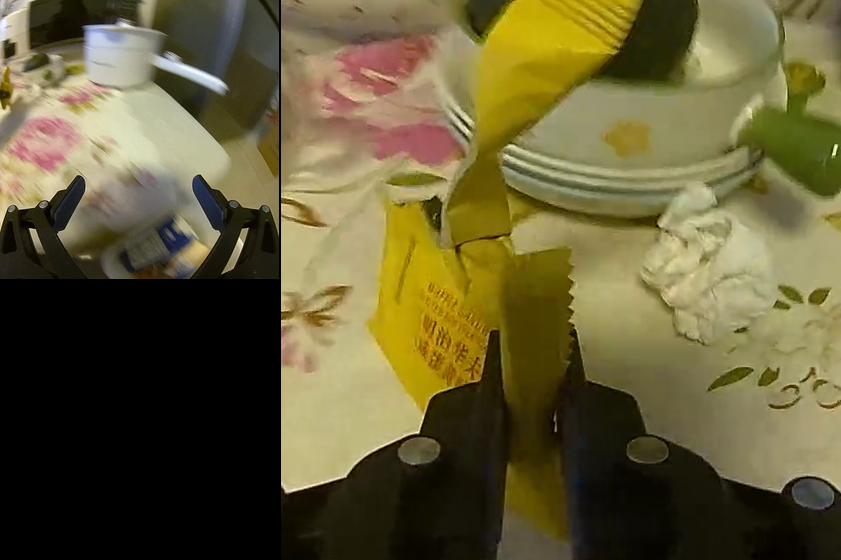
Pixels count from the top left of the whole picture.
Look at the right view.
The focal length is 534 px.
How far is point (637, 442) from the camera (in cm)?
7.7
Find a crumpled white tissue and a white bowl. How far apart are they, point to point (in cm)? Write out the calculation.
Crumpled white tissue: at (708, 269), depth ≈ 18.4 cm
White bowl: at (725, 79), depth ≈ 18.5 cm
Offset across the image ≈ 7.1 cm
Depth offset = 18.5 − 18.4 = 0.1 cm
Distance = √(offset across the image² + depth offset²) = √(7.1² + 0.1²) = 7.1 cm
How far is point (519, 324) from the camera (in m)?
0.092
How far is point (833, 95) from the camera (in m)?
0.319
